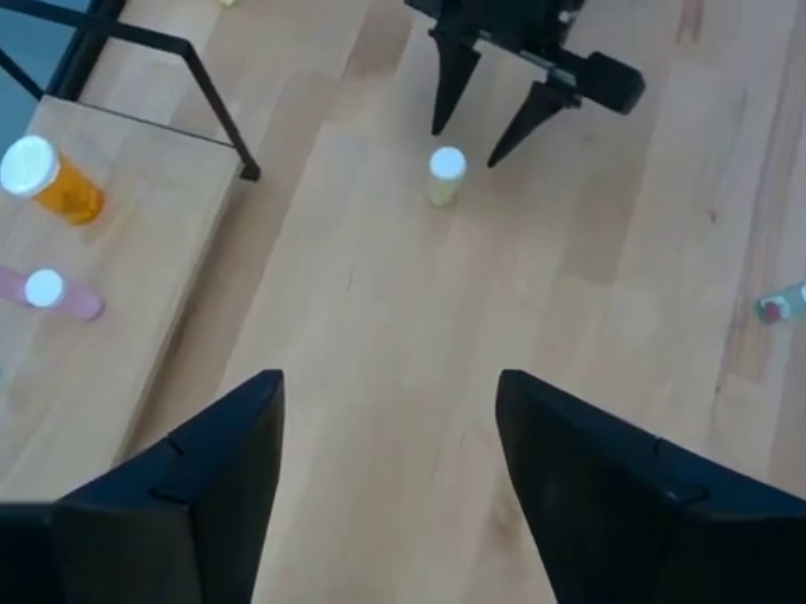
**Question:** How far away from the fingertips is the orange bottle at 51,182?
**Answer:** approx. 0.367 meters

